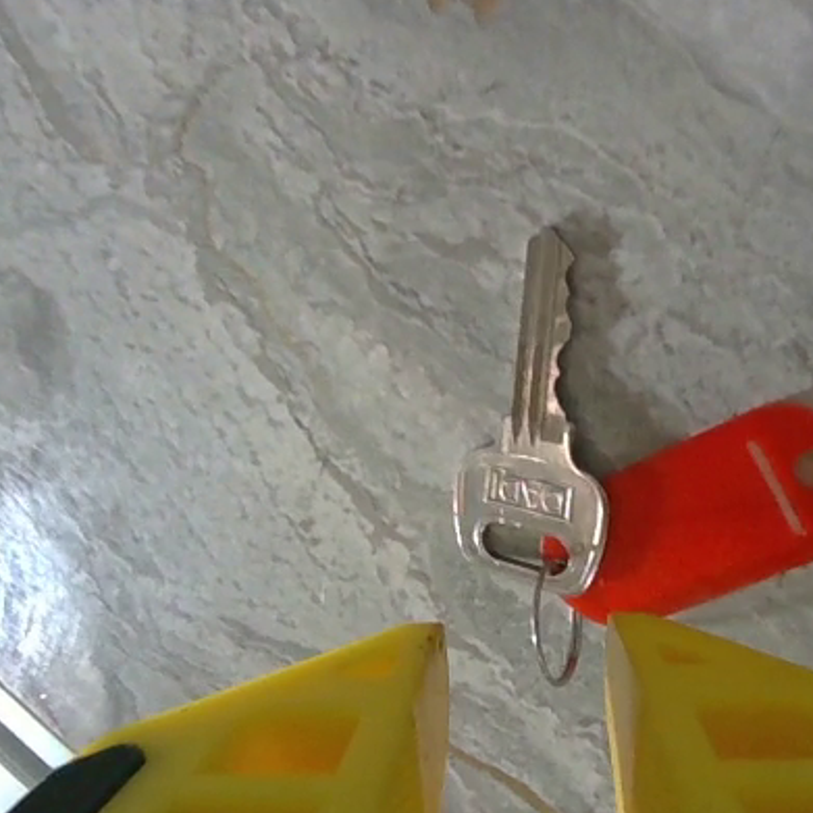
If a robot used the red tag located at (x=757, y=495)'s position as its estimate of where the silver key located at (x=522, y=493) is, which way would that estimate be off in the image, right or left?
right

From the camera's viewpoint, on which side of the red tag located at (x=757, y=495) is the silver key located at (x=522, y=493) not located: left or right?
right

